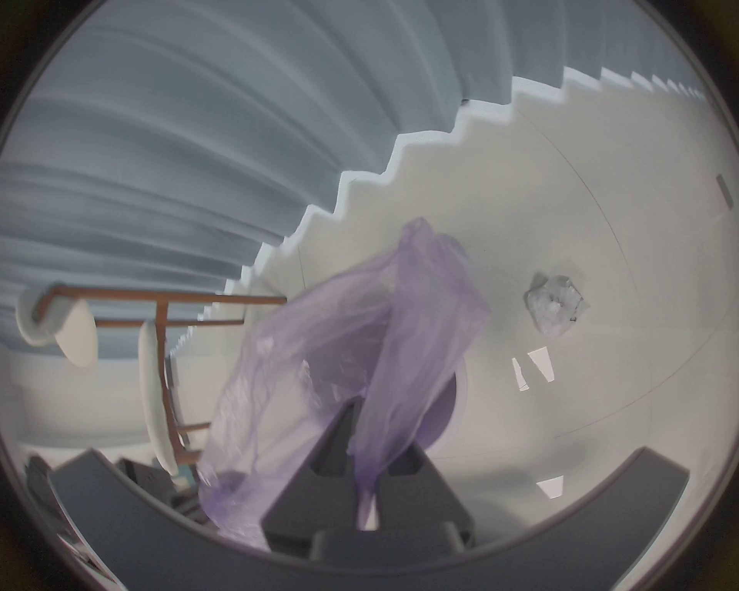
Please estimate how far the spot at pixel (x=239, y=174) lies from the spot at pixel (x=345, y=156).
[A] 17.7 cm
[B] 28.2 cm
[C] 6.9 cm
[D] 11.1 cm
[B]
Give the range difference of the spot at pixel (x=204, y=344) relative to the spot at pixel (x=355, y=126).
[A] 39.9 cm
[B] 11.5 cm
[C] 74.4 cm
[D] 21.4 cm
[C]
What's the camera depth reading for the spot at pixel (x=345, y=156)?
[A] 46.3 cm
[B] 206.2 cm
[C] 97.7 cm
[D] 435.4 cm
[A]
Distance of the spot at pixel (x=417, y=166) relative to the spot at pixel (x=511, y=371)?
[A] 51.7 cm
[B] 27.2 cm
[A]
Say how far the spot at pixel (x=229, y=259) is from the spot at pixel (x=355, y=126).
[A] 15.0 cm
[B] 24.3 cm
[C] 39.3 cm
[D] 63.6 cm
[D]
